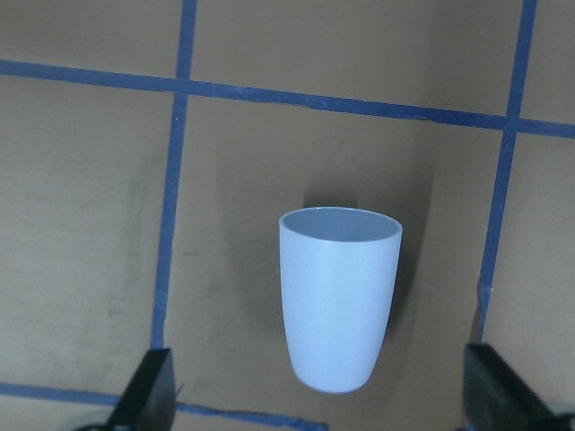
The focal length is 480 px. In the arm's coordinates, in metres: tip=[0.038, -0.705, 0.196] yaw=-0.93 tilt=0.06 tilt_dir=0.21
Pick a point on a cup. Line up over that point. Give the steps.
Cup: at (337, 251)
Spot straight below the gripper: (296, 270)
Offset right in the picture ≈ 0.023 m
Offset up in the picture ≈ 0.014 m
Picture right, in the arm's axes = (cos(yaw), sin(yaw)) = (cos(-0.93), sin(-0.93)) = (0.598, -0.802)
Picture up, in the arm's axes = (-sin(yaw), cos(yaw)) = (0.802, 0.598)
Move = offset right × picture right + offset up × picture up = 0.023 × (0.598, -0.802) + 0.014 × (0.802, 0.598) = (0.025, -0.010) m
Target = tip + move = (0.038, -0.705) + (0.025, -0.010) = (0.063, -0.715) m
Distance to move = √(0.025² + (-0.010)²) = 0.027 m
Lined up before the move (within 0.02 m)? 0.027 ≥ 0.02, so no
